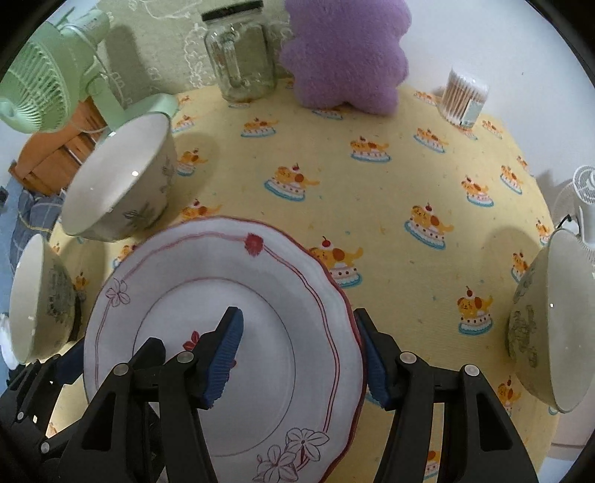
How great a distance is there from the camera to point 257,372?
114 mm

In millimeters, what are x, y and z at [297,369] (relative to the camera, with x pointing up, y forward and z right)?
(-57, 102, 1)

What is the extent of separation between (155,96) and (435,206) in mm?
440

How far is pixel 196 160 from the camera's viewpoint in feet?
0.672

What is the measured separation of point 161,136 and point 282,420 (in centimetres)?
20.9

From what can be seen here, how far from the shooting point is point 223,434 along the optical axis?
98mm

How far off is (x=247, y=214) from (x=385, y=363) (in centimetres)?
14.1

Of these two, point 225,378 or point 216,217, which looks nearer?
point 225,378

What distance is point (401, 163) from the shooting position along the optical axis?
18.1 centimetres

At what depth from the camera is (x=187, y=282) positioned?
13.6 centimetres

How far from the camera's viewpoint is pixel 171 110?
25.5cm

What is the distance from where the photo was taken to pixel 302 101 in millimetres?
219

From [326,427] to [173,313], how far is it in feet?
0.375

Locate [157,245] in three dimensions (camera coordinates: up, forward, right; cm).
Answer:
(0.6, 13.0, -9.0)

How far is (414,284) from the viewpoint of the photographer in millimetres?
140

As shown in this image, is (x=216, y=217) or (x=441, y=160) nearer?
(x=216, y=217)

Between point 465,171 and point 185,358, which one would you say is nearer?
point 185,358

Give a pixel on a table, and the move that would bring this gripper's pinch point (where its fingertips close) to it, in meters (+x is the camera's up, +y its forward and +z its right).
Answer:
(372,156), offset (0.125, 0.057, 0.068)
